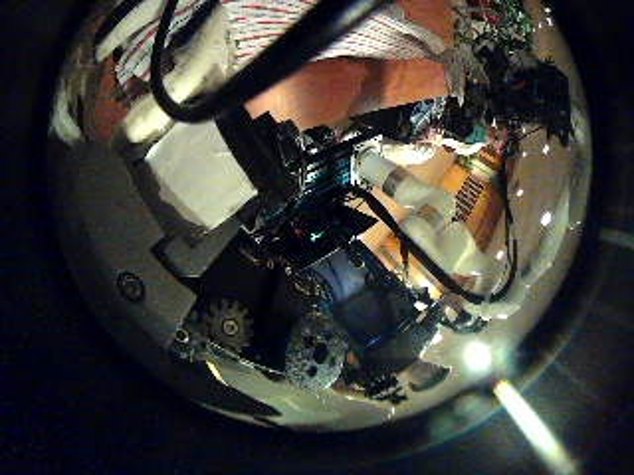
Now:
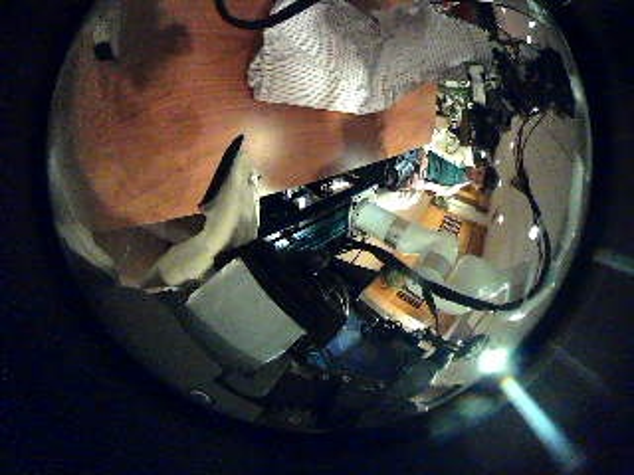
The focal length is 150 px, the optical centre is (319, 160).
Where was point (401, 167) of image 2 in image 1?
[416, 119]
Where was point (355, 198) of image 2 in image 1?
[357, 147]
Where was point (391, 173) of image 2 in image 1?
[405, 124]
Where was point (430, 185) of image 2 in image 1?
[449, 141]
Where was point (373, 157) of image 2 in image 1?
[368, 106]
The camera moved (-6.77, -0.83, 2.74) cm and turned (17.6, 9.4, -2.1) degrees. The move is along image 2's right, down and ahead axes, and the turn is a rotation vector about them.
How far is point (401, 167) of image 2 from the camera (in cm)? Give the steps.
In image 1: (416, 119)
Lens distortion: too large to triangulate
Estimated depth ≈ 84.9 cm
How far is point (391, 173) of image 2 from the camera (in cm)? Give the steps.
In image 1: (405, 124)
Lens distortion: too large to triangulate
Estimated depth ≈ 84.0 cm
